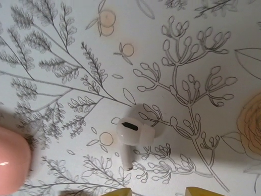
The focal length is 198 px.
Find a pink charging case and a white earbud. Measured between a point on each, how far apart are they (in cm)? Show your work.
Pink charging case: pixel (8, 159), depth ≈ 11.7 cm
White earbud: pixel (132, 132), depth ≈ 11.2 cm
Gap across the image ≈ 7.7 cm
Depth gap = 11.7 - 11.2 = 0.5 cm
Total distance = sqrt(gap across the image^2 + depth gap^2) = sqrt(7.7^2 + 0.5^2) = 7.7 cm
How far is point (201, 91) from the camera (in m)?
0.108
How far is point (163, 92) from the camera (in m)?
0.111
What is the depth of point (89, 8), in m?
0.108
